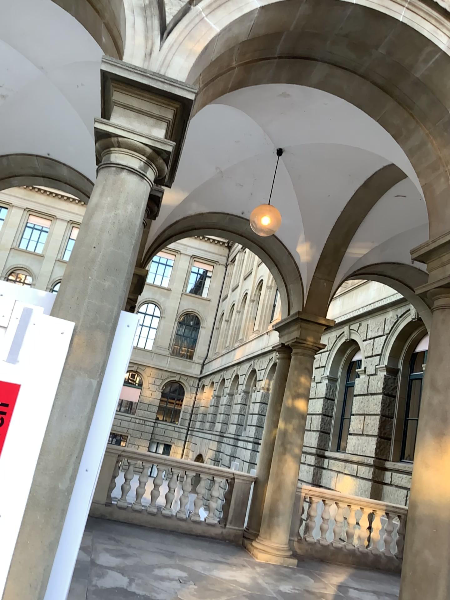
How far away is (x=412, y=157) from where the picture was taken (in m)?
4.82

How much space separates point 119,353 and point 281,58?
118 inches

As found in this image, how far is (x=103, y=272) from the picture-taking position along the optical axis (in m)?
2.98

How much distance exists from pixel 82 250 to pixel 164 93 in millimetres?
1138

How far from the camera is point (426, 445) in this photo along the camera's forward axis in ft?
12.8

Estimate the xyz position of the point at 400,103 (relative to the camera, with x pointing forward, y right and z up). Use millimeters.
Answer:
(4551, 1611, 1738)

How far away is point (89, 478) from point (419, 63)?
4045mm

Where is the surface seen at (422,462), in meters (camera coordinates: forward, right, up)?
(3.92, 1.55, -1.32)

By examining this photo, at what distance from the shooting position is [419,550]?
3.85 metres

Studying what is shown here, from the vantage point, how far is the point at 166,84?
316cm

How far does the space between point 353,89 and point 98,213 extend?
296 centimetres

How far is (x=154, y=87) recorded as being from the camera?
3145mm

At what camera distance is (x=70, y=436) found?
9.14 ft

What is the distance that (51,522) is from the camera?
2.69 metres

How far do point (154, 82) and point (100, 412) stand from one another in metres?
2.07

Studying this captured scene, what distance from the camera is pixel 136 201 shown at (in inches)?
122

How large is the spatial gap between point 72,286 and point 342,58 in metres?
3.21

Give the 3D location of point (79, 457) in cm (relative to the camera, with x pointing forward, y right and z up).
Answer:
(295, -86, -97)
